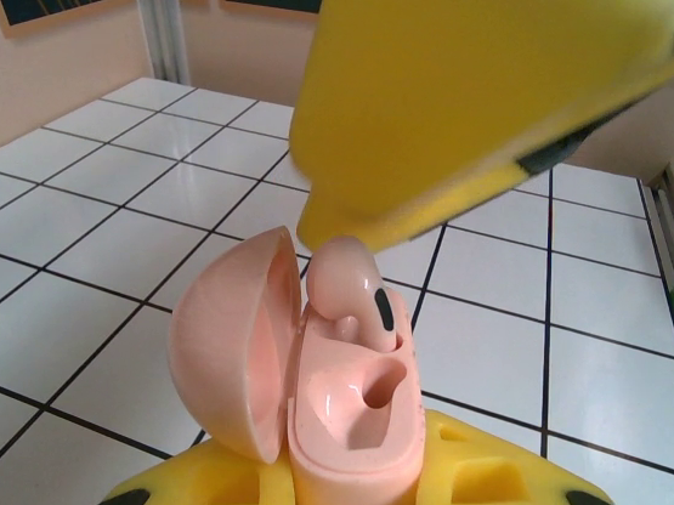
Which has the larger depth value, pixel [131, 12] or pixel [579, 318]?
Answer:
pixel [131, 12]
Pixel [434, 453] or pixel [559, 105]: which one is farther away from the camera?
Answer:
pixel [434, 453]
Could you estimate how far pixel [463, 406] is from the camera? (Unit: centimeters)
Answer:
31.4
